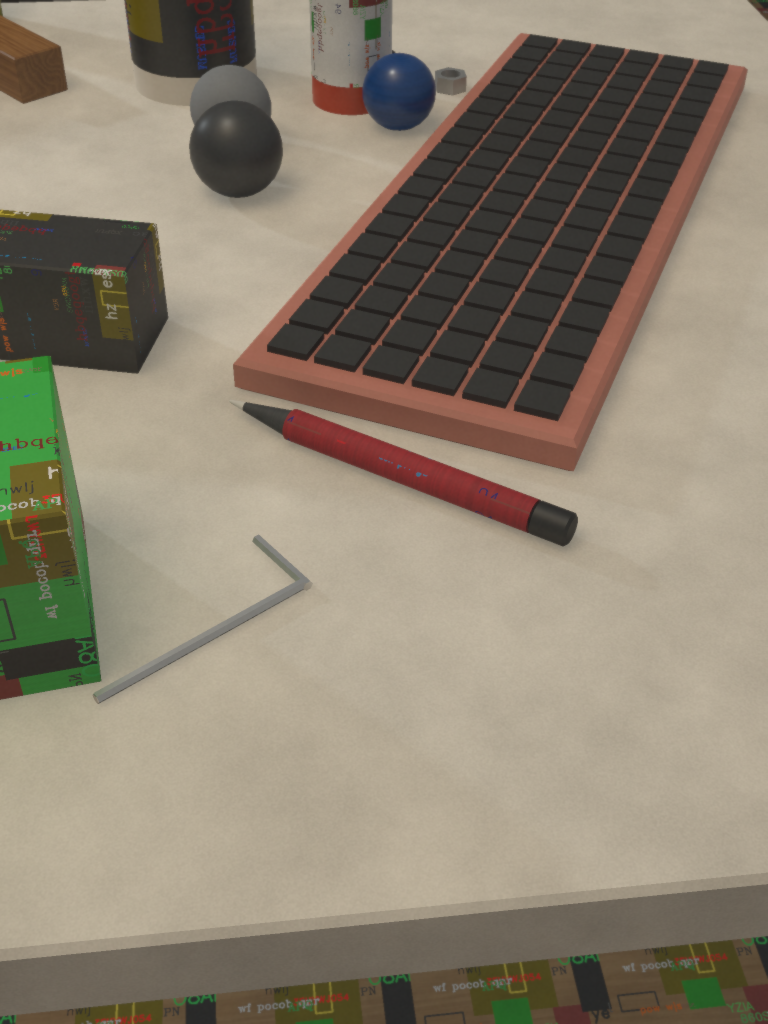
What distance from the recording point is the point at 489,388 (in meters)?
0.43

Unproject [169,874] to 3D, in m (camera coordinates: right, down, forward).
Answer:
(-0.053, 0.090, 0.304)

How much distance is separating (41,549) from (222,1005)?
104.5cm

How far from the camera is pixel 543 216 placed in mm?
526

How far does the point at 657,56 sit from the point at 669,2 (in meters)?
0.14

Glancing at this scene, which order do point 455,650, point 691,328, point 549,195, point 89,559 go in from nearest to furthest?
point 455,650 < point 89,559 < point 691,328 < point 549,195

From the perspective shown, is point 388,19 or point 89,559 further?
point 388,19

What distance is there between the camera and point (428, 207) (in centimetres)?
53.8

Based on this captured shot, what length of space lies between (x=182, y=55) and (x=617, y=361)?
12.42 inches

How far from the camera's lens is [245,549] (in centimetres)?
39.2

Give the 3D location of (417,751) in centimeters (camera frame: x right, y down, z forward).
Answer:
(0.9, 6.5, 33.3)

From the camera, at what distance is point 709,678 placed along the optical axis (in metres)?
0.35

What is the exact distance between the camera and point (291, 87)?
2.197 feet

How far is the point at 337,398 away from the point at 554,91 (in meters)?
0.28

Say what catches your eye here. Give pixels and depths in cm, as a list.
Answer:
- ball (236, 149): 54.2 cm
- marker (419, 472): 40.7 cm

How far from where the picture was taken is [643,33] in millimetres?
736

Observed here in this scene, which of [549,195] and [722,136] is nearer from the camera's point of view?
[549,195]

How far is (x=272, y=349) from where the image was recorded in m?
0.45
